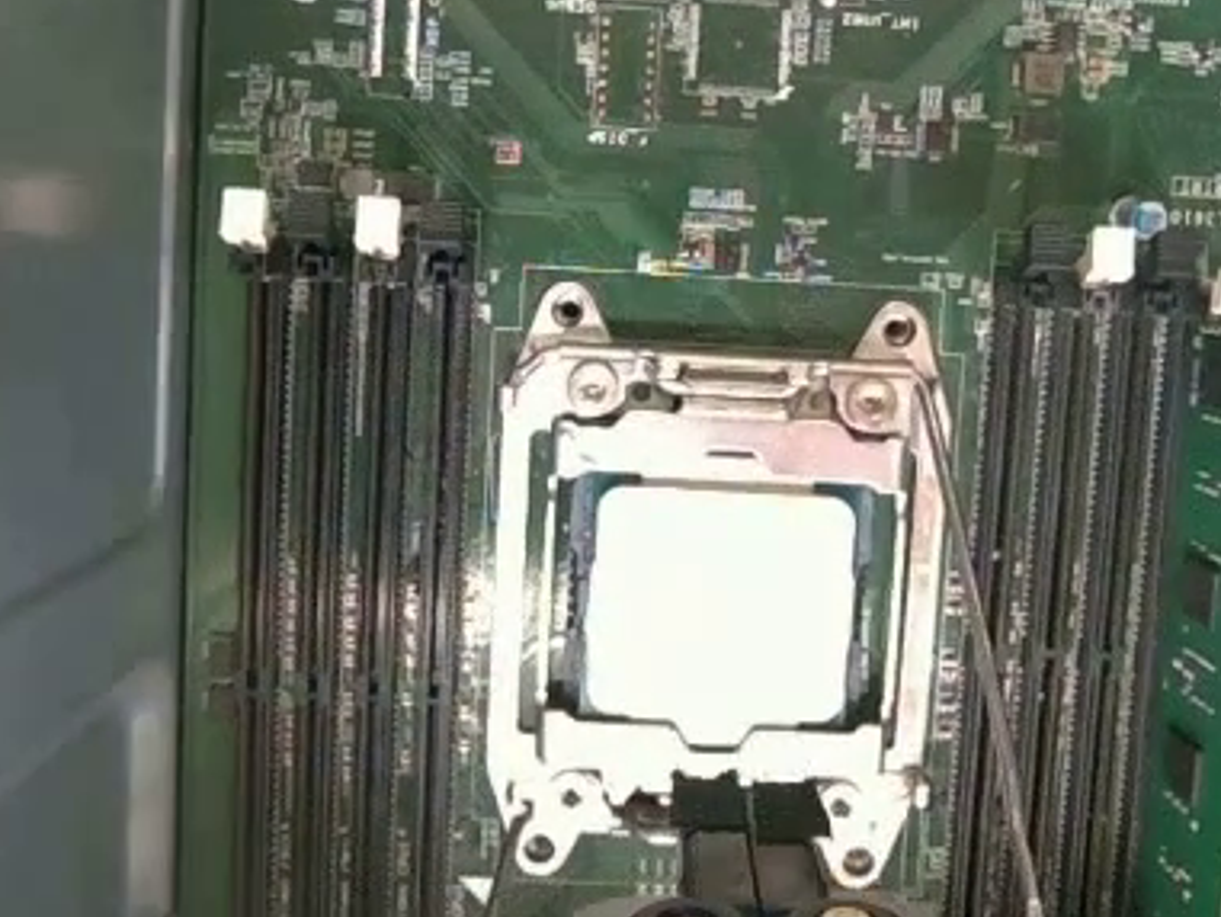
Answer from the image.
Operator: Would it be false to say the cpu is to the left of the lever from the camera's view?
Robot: No.
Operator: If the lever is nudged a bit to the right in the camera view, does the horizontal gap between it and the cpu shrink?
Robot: No.
